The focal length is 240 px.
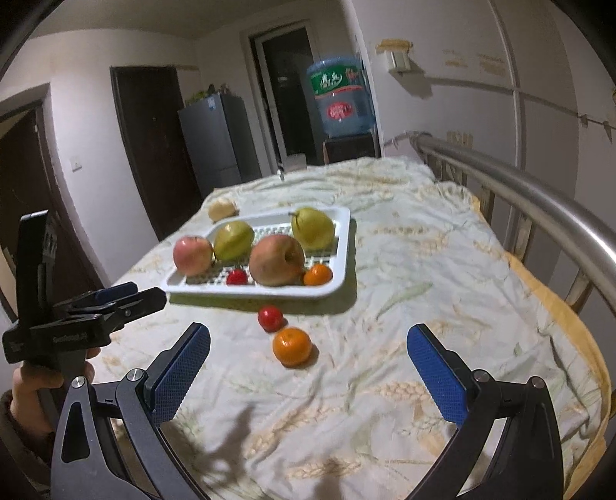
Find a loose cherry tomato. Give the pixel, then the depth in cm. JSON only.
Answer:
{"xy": [270, 317], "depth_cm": 27.3}

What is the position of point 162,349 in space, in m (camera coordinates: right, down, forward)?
(-0.202, 0.131, 0.271)

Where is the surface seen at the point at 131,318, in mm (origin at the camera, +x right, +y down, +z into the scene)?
(-125, 45, 131)

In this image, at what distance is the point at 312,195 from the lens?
0.653 metres

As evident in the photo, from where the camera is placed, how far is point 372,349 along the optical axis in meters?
0.227

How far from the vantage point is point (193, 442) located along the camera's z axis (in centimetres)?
15.6

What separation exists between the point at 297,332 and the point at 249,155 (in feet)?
7.902

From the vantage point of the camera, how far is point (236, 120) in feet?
6.502

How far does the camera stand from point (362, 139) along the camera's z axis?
920 millimetres

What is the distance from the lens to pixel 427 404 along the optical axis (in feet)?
0.501

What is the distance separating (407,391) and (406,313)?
10.2cm

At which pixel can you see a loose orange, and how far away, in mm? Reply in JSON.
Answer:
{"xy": [292, 346], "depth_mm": 223}

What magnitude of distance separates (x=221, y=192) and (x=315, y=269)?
0.714 m

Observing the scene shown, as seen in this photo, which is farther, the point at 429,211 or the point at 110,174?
the point at 110,174

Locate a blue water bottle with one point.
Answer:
(341, 102)

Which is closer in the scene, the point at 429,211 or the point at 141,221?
the point at 429,211

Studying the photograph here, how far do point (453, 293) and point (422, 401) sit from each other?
15.2 cm

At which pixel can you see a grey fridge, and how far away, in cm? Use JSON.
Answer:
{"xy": [218, 142], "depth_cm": 190.7}

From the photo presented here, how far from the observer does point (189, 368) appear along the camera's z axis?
85 millimetres

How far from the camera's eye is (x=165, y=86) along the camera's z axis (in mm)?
1533
